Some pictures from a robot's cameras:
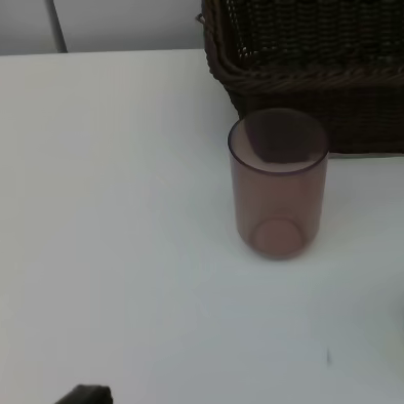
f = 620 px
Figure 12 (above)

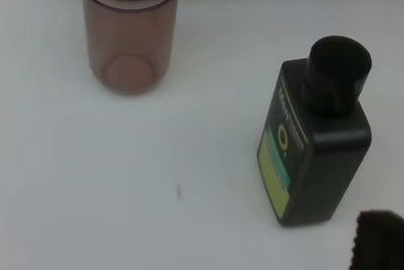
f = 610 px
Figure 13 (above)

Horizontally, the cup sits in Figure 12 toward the right.
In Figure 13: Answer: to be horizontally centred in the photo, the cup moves right.
